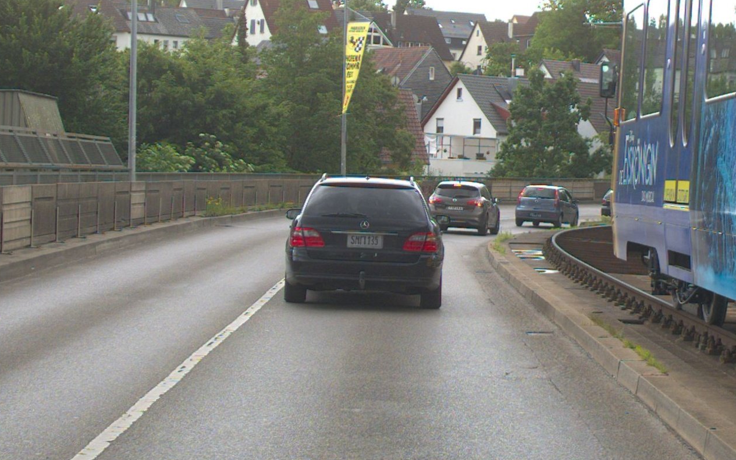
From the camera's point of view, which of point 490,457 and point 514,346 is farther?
point 514,346

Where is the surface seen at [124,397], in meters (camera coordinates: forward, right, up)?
(13.29, -1.61, -1.10)

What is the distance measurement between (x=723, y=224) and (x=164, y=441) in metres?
4.81

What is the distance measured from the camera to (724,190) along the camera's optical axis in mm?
14105

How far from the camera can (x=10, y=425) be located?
11.7 metres

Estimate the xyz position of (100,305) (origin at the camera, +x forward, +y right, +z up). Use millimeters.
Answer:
(21579, -2879, -802)

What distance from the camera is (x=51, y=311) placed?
2027 centimetres

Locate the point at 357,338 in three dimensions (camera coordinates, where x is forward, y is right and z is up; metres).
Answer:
(18.42, -0.10, -0.99)

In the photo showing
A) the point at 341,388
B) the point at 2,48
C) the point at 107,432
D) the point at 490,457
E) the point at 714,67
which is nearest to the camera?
the point at 490,457

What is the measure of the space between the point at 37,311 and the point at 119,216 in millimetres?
15451

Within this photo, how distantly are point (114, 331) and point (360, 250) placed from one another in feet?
11.5

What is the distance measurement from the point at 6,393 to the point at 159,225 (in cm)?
2800

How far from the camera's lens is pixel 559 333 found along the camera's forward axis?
1982 centimetres

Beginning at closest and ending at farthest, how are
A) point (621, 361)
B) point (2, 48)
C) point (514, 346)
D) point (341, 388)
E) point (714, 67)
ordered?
1. point (341, 388)
2. point (714, 67)
3. point (621, 361)
4. point (514, 346)
5. point (2, 48)

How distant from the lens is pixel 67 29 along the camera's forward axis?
7231cm

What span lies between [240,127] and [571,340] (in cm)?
5958

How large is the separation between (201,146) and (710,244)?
2534 inches

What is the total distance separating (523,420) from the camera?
41.2 ft

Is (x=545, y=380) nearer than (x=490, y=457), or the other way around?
(x=490, y=457)

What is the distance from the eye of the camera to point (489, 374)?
15389mm

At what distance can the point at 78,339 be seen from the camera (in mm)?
17498

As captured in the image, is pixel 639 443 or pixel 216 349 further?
pixel 216 349

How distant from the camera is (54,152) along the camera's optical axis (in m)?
39.0
